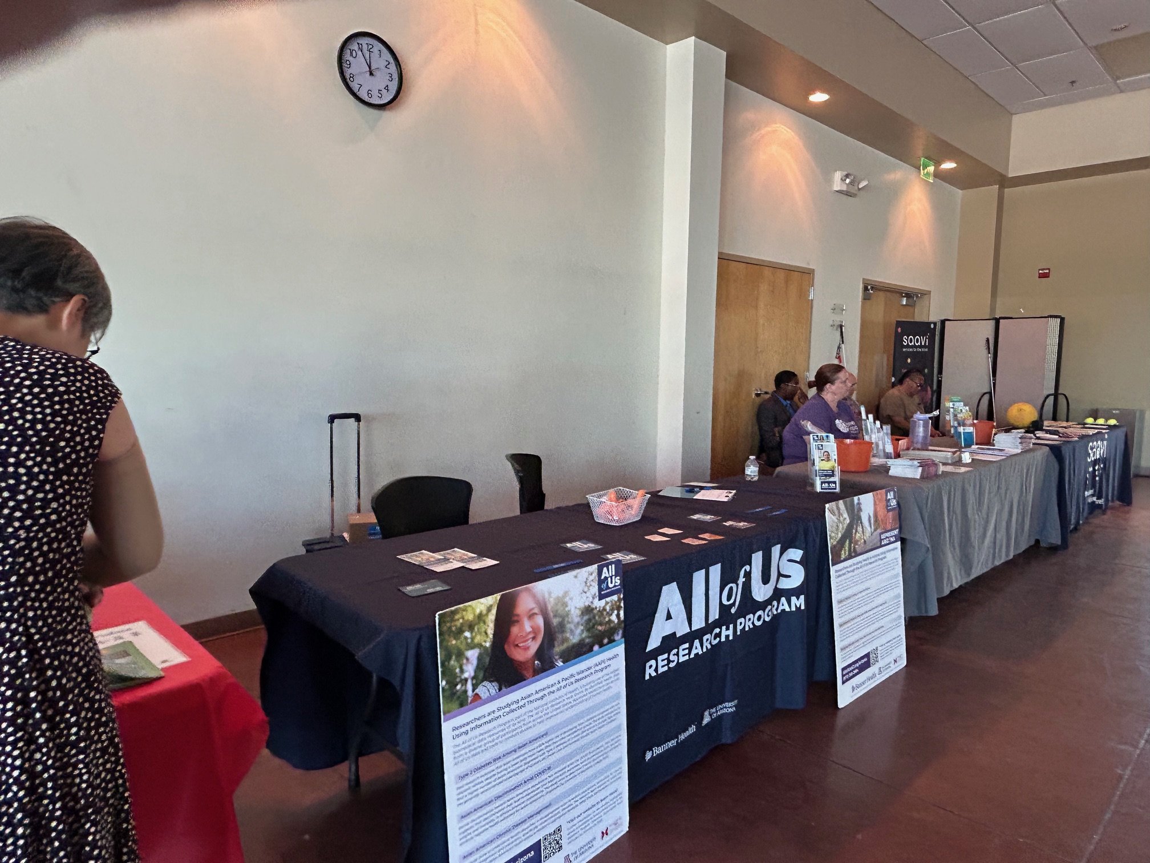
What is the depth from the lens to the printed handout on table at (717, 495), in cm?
277.9
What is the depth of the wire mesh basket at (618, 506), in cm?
231.2
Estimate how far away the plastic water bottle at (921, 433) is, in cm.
407.8
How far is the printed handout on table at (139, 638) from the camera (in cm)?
141.0
